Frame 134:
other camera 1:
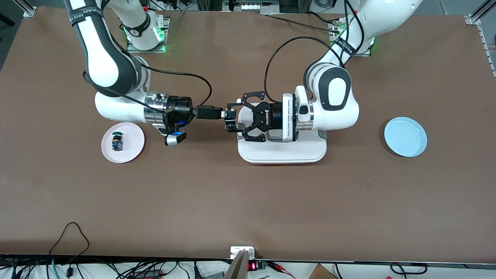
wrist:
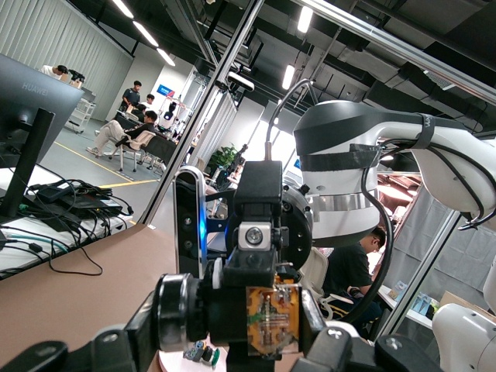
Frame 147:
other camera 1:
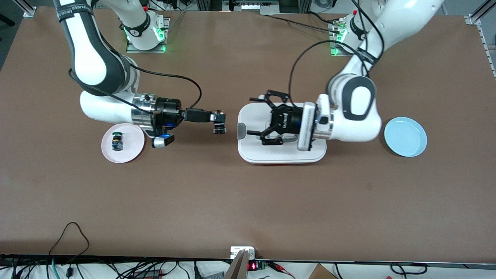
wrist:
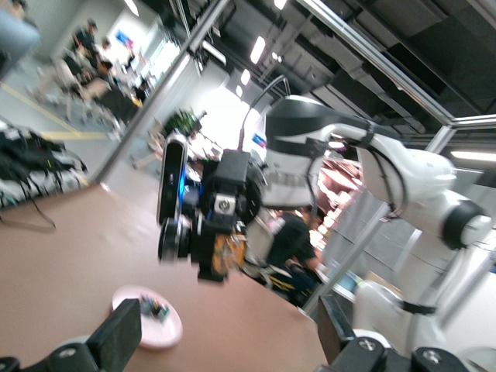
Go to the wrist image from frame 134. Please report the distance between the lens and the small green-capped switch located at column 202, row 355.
706 millimeters
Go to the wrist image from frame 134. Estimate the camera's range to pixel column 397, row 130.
407 millimeters
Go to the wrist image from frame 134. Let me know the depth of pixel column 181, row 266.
243 millimeters
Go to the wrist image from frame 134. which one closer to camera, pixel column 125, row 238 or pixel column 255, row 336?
pixel column 255, row 336
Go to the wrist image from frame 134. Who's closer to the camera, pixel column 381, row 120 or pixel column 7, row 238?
pixel column 381, row 120
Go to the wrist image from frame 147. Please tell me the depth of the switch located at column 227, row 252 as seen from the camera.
345 millimeters
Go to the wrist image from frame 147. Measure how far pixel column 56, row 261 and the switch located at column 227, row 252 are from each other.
609 millimeters
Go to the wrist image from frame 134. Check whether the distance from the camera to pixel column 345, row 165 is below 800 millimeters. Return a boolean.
true
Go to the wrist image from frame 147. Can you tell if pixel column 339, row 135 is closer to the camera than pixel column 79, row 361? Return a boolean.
false
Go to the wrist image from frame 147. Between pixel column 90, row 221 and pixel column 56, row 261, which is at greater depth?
pixel column 90, row 221
